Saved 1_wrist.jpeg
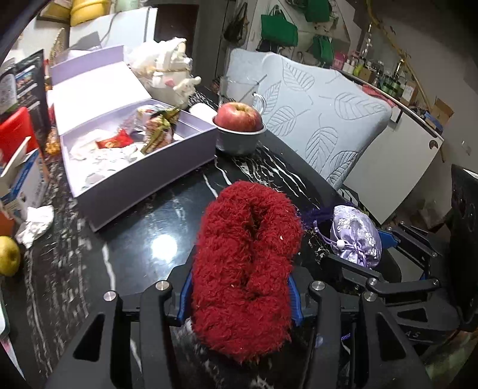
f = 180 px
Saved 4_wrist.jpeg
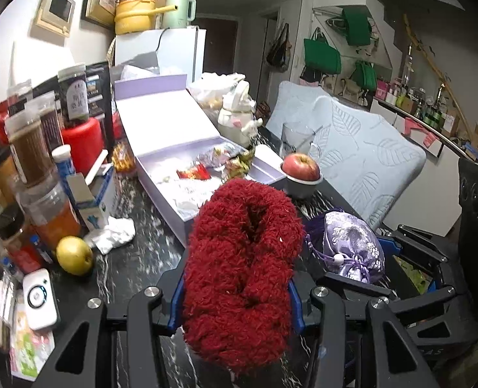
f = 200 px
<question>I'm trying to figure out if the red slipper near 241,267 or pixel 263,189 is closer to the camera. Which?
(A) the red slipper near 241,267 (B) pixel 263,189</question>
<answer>A</answer>
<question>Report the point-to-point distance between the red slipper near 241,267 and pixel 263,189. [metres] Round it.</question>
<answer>0.05 metres</answer>
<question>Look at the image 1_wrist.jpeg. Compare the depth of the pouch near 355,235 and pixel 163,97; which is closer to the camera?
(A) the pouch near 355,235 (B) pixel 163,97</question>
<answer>A</answer>
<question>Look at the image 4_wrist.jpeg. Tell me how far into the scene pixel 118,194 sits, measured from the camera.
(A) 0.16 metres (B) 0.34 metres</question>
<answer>B</answer>
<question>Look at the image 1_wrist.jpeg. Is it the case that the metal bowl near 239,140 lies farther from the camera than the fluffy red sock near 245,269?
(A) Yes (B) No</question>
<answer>A</answer>
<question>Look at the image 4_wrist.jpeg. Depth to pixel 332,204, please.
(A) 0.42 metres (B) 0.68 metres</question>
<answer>A</answer>
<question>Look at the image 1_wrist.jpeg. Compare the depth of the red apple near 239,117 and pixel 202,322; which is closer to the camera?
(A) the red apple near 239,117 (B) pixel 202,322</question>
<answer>B</answer>
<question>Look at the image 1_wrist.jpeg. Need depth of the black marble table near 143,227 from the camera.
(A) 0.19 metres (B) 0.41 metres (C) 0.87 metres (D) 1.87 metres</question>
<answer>A</answer>
